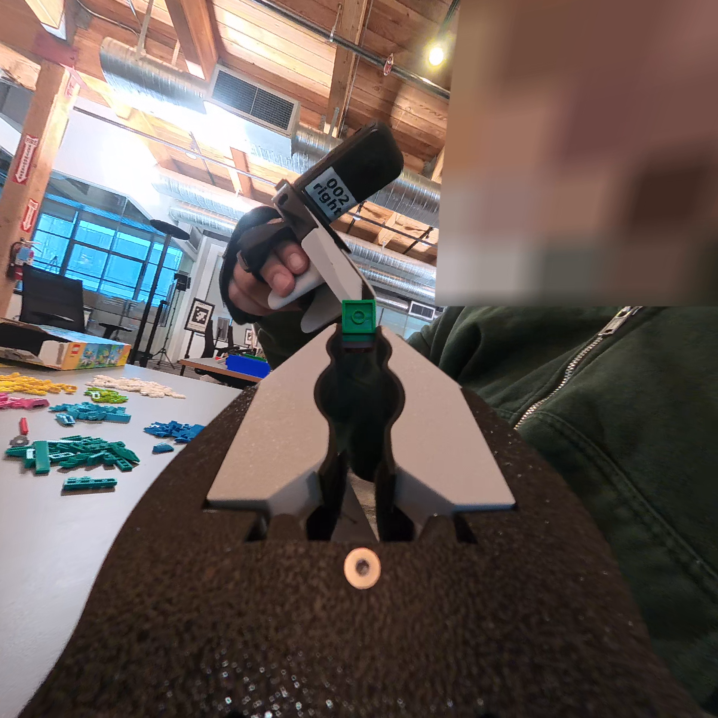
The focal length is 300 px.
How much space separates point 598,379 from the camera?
184mm

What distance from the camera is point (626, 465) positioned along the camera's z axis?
5.83 inches

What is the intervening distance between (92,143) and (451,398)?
5768 millimetres

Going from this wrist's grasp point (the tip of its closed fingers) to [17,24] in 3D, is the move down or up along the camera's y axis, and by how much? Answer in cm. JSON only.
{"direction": "up", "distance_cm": 295.1}

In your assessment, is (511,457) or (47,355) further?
(47,355)

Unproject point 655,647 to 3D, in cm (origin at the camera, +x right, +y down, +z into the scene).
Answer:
(11.5, 11.2, 11.7)

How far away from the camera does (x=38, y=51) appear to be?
106.64 inches

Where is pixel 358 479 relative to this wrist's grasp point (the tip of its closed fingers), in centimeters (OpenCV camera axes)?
(0.0, 18.1, 26.2)

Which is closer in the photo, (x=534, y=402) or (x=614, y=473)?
(x=614, y=473)

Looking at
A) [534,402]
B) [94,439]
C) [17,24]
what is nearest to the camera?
[534,402]

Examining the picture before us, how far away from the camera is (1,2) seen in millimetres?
2642

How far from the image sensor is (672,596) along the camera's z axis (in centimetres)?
11.7

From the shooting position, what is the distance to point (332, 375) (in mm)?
105

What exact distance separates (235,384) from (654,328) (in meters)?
2.19

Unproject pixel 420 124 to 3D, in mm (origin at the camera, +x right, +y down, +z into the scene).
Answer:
(626, -2371, 3048)

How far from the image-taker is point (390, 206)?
310.4 cm

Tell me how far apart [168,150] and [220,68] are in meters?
2.85

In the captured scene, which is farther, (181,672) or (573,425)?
(573,425)

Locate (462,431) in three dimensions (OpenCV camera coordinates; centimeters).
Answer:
(2.7, 1.9, 8.0)

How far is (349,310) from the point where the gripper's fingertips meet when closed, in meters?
0.01

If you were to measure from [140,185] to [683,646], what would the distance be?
19.414ft

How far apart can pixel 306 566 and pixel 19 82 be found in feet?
20.24

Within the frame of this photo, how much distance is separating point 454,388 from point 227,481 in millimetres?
68

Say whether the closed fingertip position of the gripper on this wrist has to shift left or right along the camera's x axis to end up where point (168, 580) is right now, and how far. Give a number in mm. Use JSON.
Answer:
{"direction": "left", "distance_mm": 33}

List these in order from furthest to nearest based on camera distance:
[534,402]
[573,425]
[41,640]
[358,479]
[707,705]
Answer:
[358,479], [534,402], [573,425], [41,640], [707,705]

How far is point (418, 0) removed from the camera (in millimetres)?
2089

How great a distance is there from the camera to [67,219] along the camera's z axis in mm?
4813
